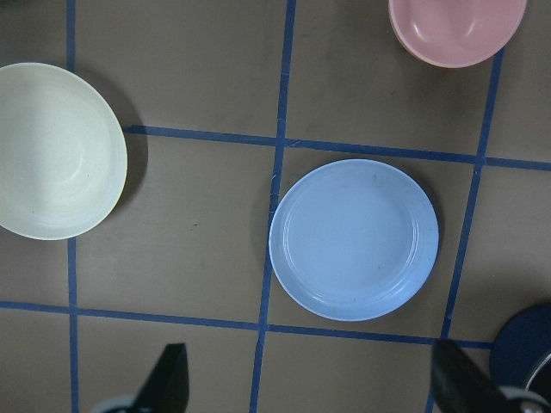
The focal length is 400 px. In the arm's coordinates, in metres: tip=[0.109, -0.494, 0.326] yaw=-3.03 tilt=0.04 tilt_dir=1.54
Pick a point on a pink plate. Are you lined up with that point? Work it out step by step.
Pink plate: pixel (450, 33)
Where the gripper would land: (289, 215)
Gap right in the image ≈ 0.179 m
Gap up in the image ≈ 0.200 m
Image right, in the arm's axes = (cos(yaw), sin(yaw)) = (cos(-3.03), sin(-3.03)) = (-0.994, -0.111)
Image up, in the arm's axes = (-sin(yaw), cos(yaw)) = (0.111, -0.994)
Move = gap right × image right + gap up × image up = 0.179 × (-0.994, -0.111) + 0.200 × (0.111, -0.994) = (-0.156, -0.219) m
Target = tip + move = (0.109, -0.494) + (-0.156, -0.219) = (-0.047, -0.713) m
Distance to move = √((-0.156)² + (-0.219)²) = 0.269 m
Lined up (within 0.02 m)? 0.269 ≥ 0.02, so no
